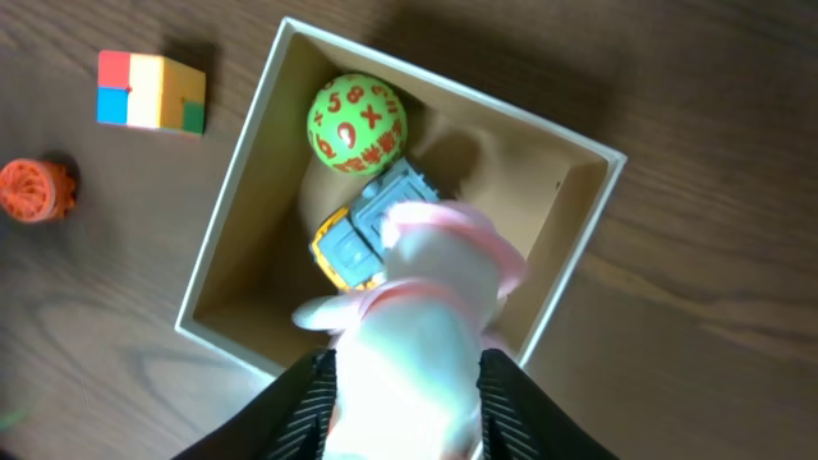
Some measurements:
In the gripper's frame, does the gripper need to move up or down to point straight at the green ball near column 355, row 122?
up

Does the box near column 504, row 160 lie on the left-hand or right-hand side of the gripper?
right

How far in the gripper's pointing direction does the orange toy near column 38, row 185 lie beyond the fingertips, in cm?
24.4 centimeters

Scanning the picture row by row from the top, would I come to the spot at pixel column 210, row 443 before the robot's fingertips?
no

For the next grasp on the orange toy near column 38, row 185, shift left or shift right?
left

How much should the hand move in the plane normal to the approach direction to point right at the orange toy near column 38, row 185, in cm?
left by 30.0 centimeters / down by 3.6 centimeters

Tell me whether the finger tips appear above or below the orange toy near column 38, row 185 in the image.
below

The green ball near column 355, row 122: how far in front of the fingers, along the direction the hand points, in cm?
17.7 centimeters

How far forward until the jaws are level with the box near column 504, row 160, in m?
0.221 meters

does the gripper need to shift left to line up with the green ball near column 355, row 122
yes

